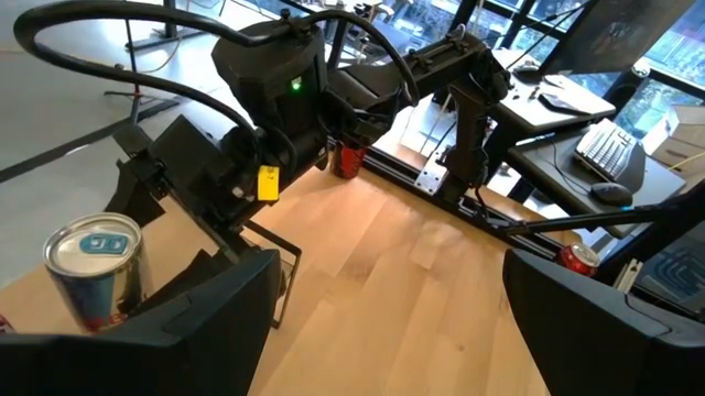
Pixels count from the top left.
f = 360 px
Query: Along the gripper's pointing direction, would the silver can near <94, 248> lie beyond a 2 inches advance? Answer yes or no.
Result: Yes.
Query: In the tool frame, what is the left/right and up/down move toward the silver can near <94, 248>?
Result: 7.2 inches left / 2.1 inches down.
